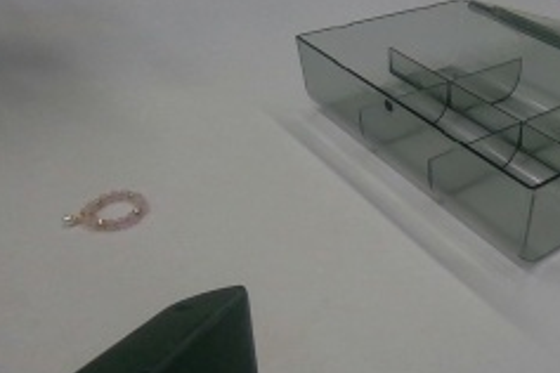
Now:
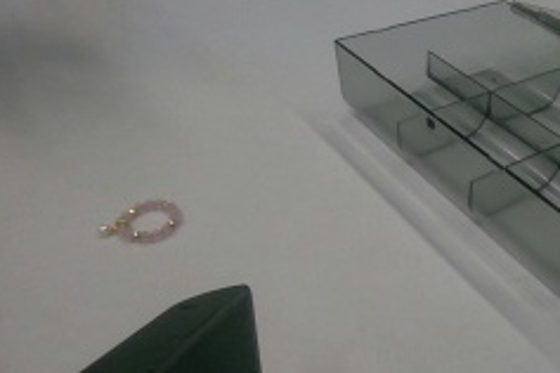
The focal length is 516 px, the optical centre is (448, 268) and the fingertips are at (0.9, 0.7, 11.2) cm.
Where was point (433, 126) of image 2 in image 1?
[391, 108]
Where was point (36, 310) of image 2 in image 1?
[0, 296]
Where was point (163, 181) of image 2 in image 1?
[129, 174]
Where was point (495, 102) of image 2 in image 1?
[455, 92]
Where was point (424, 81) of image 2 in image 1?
[387, 77]
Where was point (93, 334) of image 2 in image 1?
[58, 315]
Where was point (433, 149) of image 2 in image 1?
[397, 138]
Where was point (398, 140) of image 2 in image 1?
[360, 129]
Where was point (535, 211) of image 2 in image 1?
[494, 187]
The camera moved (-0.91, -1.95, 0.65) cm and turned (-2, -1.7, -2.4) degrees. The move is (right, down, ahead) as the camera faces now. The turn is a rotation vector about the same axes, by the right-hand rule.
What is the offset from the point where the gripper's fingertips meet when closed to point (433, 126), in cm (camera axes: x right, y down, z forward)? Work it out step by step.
In image 1: (391, 108)
Lens distortion: small
With the camera's turn undone = (391, 108) rotated by (2, 1.7, 2.4) degrees = (413, 87)
Shift in y = 87 - 126 = -39 px
Pixels from centre = 87 - 268 = -181 px
Depth = (focal length · move down - pixels from centre · move ahead) / shift = (516 · (-1.95) - (-181) · 0.65) / (-39) = (-1006.2 - (-117.65)) / (-39) = -888.55 / (-39) = 22.8 cm
Right of the camera = (x - centre x) · depth / focal length = (433 - 448) · 22.8 / 516 = -0.7 cm
Down from the camera = (y - centre y) · depth / focal length = (126 - 268) · 22.8 / 516 = -6.3 cm
From the fingertips = (right, down, depth) - fingertips = (-0.7, -6.3, 22.8) - (0.9, 0.7, 11.2) = (-1.6, -7.0, 11.6) cm
Between the fingers? no
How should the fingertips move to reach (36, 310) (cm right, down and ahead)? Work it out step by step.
In image 1: (0, 296)
Lens distortion: small
With the camera's turn undone = (0, 296) rotated by (2, 1.7, 2.4) degrees = (26, 260)
Shift in y = 260 - 310 = -50 px
Pixels from centre = 260 - 268 = -8 px
Depth = (focal length · move down - pixels from centre · move ahead) / shift = (516 · (-1.95) - (-8) · 0.65) / (-50) = (-1006.2 - (-5.2)) / (-50) = -1001 / (-50) = 20.0 cm
Right of the camera ≈ -16.2 cm
Down from the camera ≈ 1.6 cm
From the fingertips = (right, down, depth) - fingertips = (-16.2, 1.6, 20.0) - (0.9, 0.7, 11.2) = (-17.1, 0.9, 8.8) cm
Between the fingers? no
